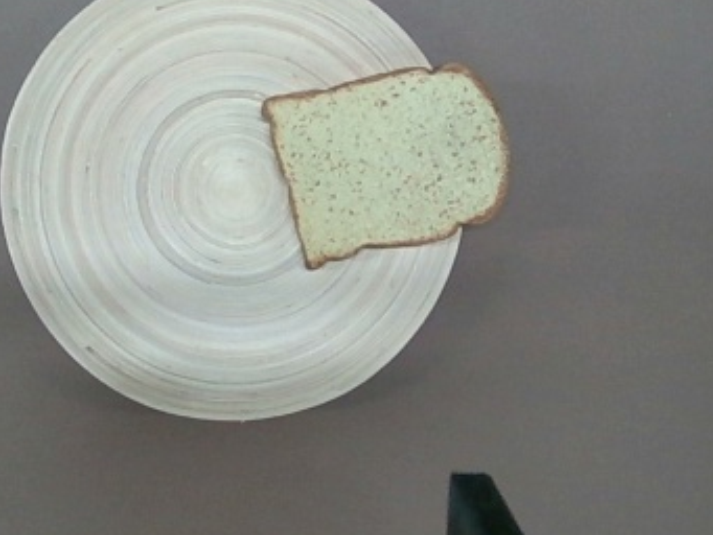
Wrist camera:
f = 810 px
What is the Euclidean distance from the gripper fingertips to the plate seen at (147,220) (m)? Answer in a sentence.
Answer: The Euclidean distance from the gripper fingertips to the plate is 0.388 metres.
